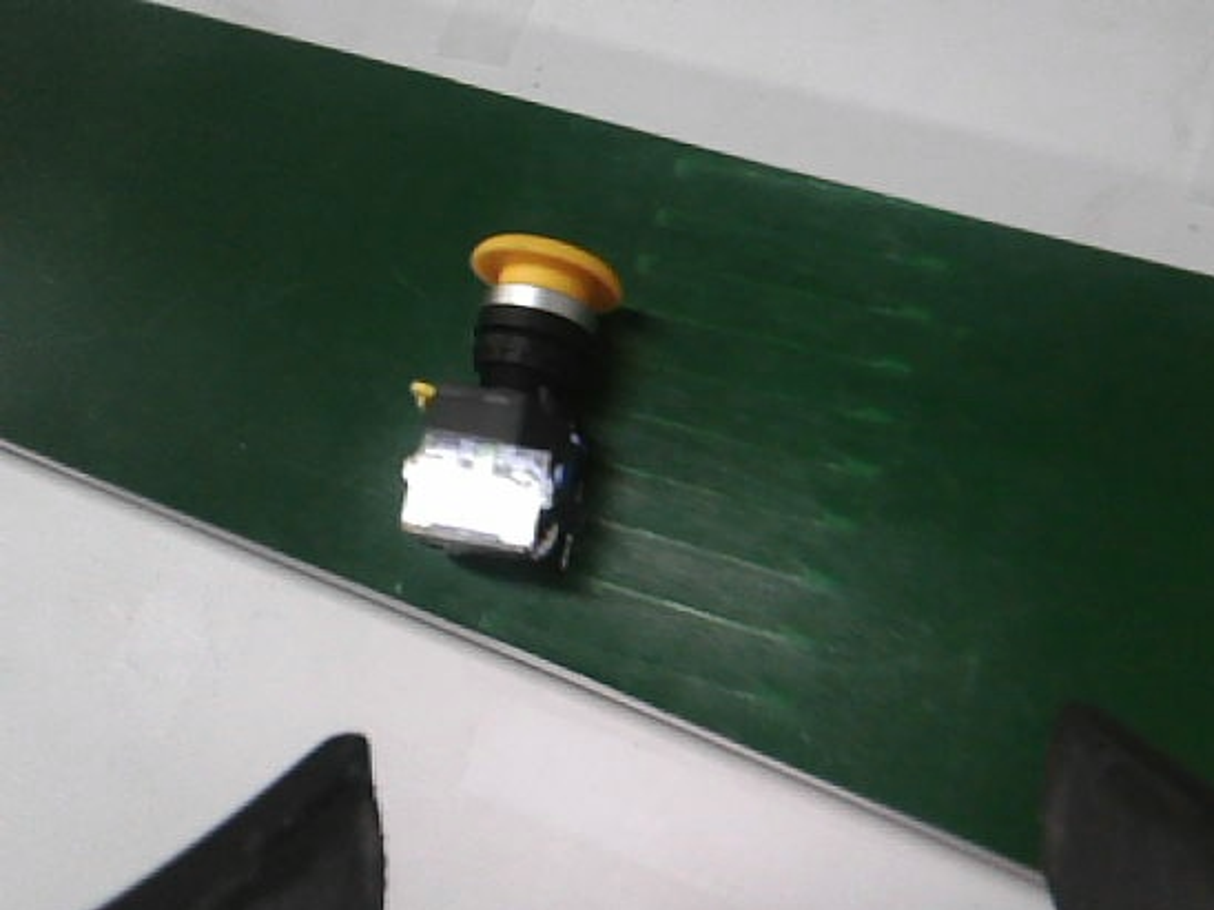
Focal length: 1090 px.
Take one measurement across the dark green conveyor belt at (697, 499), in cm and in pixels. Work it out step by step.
Physical span ≈ 14.7 cm
Edge pixels: (647, 697), (781, 174)
Apparent span = √((781 − 647)² + (697 − 174)²) = 540 px
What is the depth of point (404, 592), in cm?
28.4
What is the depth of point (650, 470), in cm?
28.3
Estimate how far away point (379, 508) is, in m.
0.293
